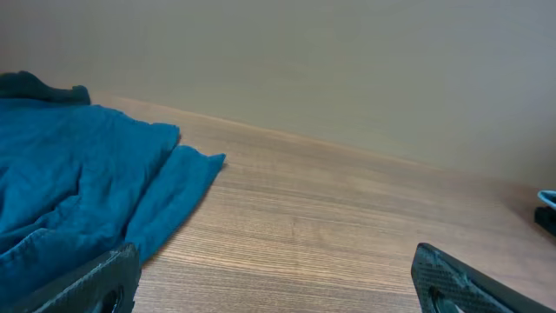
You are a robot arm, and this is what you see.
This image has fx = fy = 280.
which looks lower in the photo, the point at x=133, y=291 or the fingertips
The point at x=133, y=291.

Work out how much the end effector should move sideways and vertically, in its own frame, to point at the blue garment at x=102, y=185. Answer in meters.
0.194 meters to the left, 0.092 meters down.

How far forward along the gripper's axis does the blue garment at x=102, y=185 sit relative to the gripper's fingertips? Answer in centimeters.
Approx. 19.3 centimeters.

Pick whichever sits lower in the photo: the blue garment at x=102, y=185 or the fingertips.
The fingertips.

